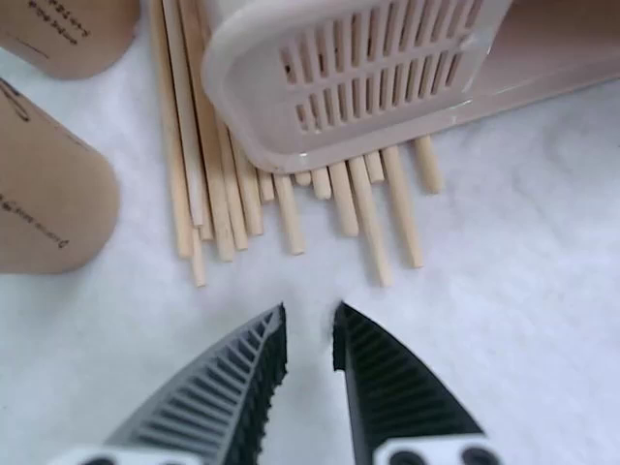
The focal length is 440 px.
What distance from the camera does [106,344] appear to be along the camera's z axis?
0.523 feet

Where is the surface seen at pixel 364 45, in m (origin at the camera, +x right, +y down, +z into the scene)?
(0.013, -0.045, 0.104)

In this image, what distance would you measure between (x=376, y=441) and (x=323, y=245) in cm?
7.8

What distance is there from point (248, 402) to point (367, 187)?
82mm

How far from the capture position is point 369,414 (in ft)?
0.295

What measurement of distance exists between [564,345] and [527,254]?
0.096ft

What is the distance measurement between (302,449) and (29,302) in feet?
0.382

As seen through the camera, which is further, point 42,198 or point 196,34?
point 196,34

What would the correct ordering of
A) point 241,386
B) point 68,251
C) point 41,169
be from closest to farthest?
1. point 241,386
2. point 41,169
3. point 68,251

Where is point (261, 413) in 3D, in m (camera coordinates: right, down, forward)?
(-0.011, 0.041, 0.100)

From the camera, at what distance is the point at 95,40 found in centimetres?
16.5

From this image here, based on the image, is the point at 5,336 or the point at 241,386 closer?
the point at 241,386

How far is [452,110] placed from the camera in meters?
0.148

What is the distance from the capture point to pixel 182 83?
160mm

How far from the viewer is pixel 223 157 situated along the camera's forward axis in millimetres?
155

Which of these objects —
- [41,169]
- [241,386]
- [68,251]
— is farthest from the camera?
[68,251]

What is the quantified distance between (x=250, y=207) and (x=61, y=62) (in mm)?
96

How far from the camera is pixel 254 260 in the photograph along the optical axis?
6.12 inches

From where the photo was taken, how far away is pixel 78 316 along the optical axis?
0.163 meters

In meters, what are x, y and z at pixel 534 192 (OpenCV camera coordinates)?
(0.073, -0.013, 0.143)

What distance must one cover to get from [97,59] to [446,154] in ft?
0.455

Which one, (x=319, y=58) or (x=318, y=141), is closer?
(x=319, y=58)

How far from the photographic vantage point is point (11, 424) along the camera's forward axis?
6.32 inches
